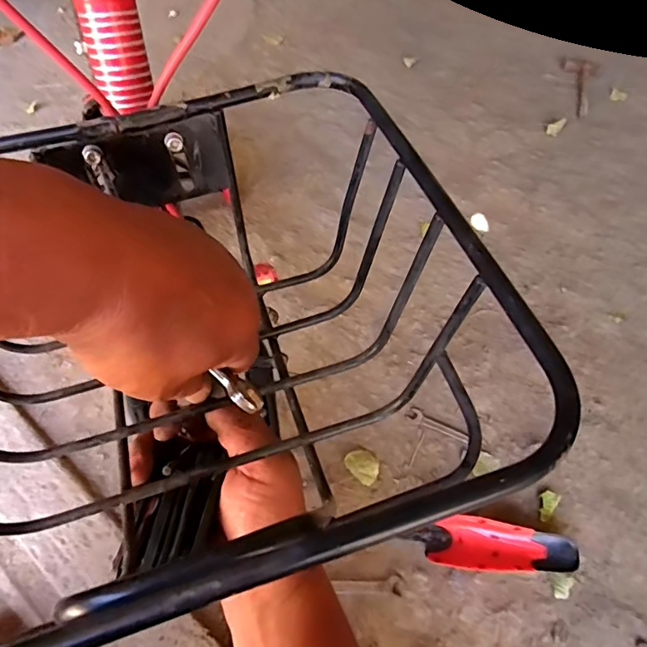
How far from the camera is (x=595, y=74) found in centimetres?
161.7

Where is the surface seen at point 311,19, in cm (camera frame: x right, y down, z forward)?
(-4.0, -102.0, 170.7)

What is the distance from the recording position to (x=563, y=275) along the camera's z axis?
1.192 m

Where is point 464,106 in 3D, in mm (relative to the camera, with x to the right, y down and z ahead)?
(421, -647, 1519)

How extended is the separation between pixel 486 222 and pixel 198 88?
2.979ft

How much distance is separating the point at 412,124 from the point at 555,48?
0.693 meters

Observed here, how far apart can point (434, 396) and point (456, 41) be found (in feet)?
4.431

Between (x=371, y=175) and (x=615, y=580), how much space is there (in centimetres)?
97.8

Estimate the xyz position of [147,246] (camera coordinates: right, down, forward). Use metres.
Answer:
(-0.064, -0.028, 0.184)

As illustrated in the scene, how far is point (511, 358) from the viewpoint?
103.7 centimetres

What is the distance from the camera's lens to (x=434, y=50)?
170.2cm

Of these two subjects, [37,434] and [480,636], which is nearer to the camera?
[480,636]

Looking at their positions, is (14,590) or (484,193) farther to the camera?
(484,193)

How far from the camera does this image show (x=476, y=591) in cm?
78.1

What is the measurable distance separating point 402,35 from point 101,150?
1760mm

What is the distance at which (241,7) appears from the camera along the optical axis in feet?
5.705

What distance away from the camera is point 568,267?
1209 mm

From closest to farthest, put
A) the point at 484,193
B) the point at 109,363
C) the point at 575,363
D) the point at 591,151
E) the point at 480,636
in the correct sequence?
the point at 109,363
the point at 480,636
the point at 575,363
the point at 484,193
the point at 591,151

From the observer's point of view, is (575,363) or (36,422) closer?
(36,422)

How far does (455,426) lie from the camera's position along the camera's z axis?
0.940 metres

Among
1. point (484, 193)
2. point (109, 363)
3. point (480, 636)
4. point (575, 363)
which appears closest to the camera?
point (109, 363)

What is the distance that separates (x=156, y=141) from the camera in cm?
28.3

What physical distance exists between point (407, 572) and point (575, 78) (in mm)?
1576
